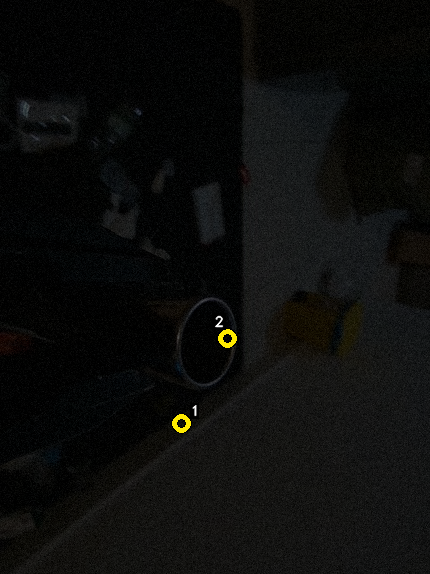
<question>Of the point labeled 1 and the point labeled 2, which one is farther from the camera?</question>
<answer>the point labeled 1</answer>
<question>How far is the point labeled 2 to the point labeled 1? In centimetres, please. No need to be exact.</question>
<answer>105 centimeters</answer>
